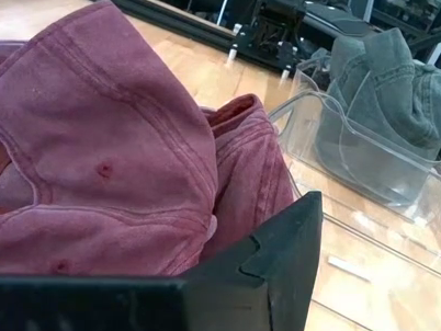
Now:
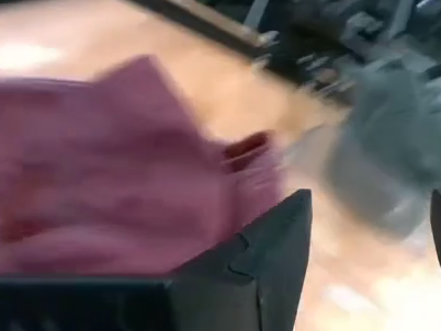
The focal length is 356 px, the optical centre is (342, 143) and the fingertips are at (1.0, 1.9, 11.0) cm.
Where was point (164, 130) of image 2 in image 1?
[135, 84]
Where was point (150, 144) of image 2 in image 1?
[120, 101]
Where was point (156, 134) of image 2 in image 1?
[126, 89]
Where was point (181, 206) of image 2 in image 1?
[167, 167]
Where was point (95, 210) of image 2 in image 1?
[70, 180]
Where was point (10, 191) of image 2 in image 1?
out of view
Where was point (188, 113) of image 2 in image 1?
[162, 64]
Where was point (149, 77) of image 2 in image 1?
[111, 25]
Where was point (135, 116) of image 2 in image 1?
[97, 68]
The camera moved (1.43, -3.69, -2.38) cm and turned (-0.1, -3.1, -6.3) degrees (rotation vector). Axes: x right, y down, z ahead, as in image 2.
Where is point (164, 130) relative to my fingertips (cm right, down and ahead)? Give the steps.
Match in image 1: (135, 84)
Lens distortion: small
Corrected for the turn = (135, 84) rotated by (0.1, 3.1, 6.3) degrees = (167, 64)
Disparity in y = 64 − 130 = -66 px
Pixels from centre = 64 − 143 = -79 px
Depth = (focal length × move down − pixels from centre × move ahead) ÷ disparity = (356 × (-3.69) − (-79) × (-2.38)) ÷ (-66) = (-1313.64 − 188.02) ÷ (-66) = -1501.66 ÷ (-66) = 22.8 cm
Right of the camera ≈ -11.6 cm
Down from the camera ≈ -0.8 cm
Offset = (right, down, depth) − fingertips = (-11.6, -0.8, 22.8) − (1.0, 1.9, 11.0) = (-12.6, -2.7, 11.8) cm
Between the fingers? no
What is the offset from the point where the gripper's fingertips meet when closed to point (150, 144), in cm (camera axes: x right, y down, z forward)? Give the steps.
Match in image 1: (120, 101)
Lens distortion: small
Corrected for the turn = (120, 101) rotated by (0.1, 3.1, 6.3) degrees = (152, 79)
Disparity in y = 79 − 144 = -65 px
Pixels from centre = 79 − 143 = -64 px
Depth = (focal length × move down − pixels from centre × move ahead) ÷ disparity = (356 × (-3.69) − (-64) × (-2.38)) ÷ (-65) = (-1313.64 − 152.32) ÷ (-65) = -1465.96 ÷ (-65) = 22.6 cm
Right of the camera = (x − centre x) × depth ÷ focal length = (150 − 342) × 22.6 ÷ 356 = -12.2 cm
Down from the camera = (y − centre y) × depth ÷ focal length = (144 − 143) × 22.6 ÷ 356 = 0.1 cm
Offset = (right, down, depth) − fingertips = (-12.2, 0.1, 22.6) − (1.0, 1.9, 11.0) = (-13.2, -1.8, 11.6) cm
Between the fingers? no
